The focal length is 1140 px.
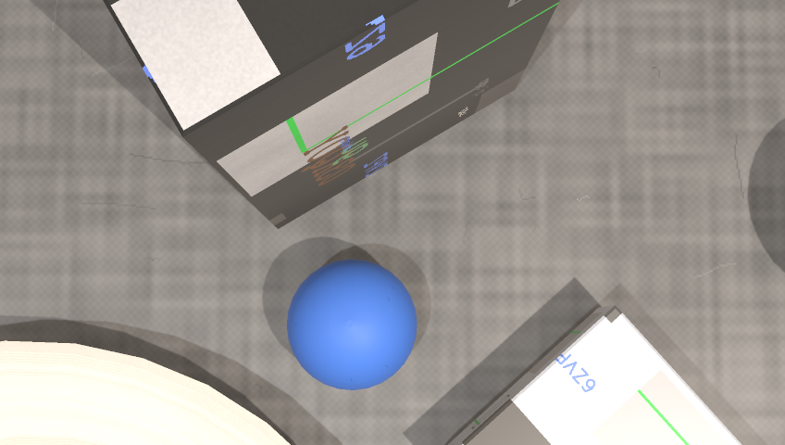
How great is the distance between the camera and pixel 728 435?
33.5 centimetres

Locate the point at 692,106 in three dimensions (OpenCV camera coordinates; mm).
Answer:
(99, -38, 375)

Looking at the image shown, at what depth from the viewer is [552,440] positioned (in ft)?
1.100

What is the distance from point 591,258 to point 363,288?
83 mm

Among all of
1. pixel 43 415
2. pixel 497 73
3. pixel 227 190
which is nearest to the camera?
pixel 497 73

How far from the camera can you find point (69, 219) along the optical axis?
0.371 metres

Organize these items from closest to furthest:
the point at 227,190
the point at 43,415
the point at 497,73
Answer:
1. the point at 497,73
2. the point at 43,415
3. the point at 227,190

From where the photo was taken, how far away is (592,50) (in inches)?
14.83

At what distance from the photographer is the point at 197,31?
0.201 meters

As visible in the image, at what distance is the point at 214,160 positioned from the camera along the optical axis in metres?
0.230

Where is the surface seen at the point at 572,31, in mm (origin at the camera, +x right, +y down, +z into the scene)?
(60, -63, 377)

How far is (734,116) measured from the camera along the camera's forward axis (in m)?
0.374

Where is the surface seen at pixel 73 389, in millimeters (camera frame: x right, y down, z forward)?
(-97, 51, 346)

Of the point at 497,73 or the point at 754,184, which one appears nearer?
the point at 497,73

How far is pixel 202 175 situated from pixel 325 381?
3.26 inches

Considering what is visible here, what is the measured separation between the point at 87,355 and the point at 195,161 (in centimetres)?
7.3

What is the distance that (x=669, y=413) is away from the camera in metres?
0.336

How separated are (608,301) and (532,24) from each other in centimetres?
11.8

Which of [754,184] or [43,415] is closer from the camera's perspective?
[43,415]

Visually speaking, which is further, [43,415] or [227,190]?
[227,190]

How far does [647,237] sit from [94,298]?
181mm

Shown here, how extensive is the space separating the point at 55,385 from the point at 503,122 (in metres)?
0.164

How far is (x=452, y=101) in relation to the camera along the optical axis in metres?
0.326
